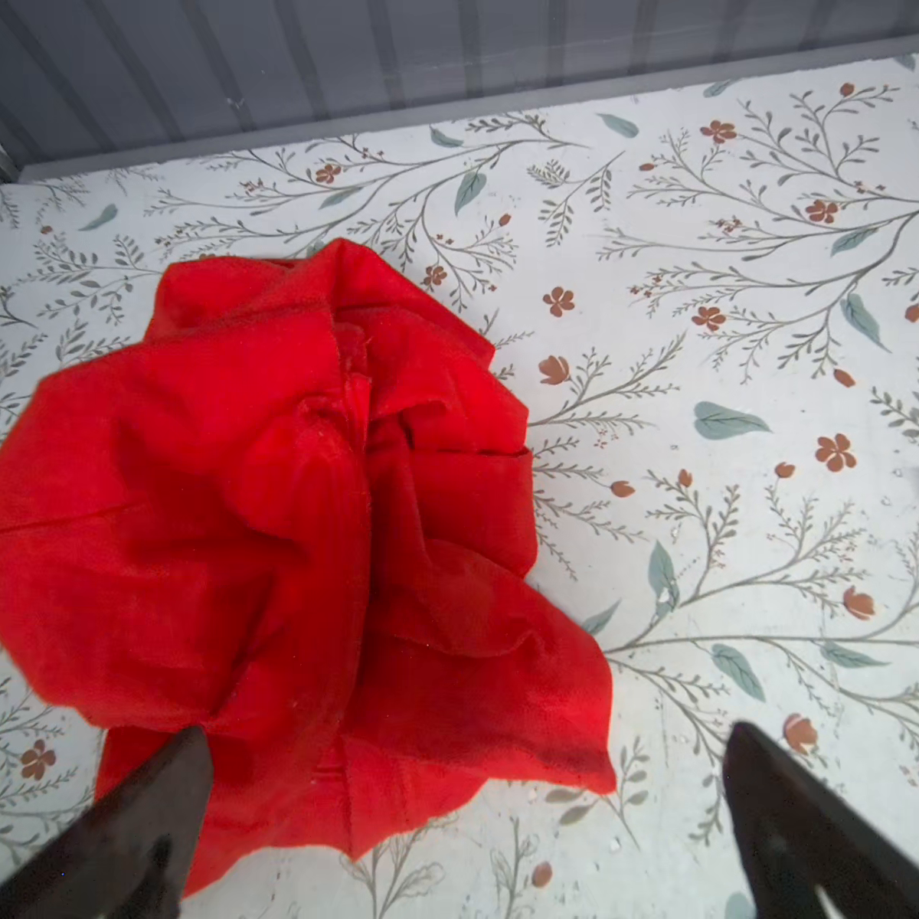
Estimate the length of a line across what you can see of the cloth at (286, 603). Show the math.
Real size ≈ 24.8 cm
Edges: (197, 261), (352, 856)
Size in pixels = sqrt((352 - 197)^2 + (856 - 261)^2) = 615 px
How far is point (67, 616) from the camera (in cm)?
13.5
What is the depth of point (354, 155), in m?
0.330
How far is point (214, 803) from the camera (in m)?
0.162
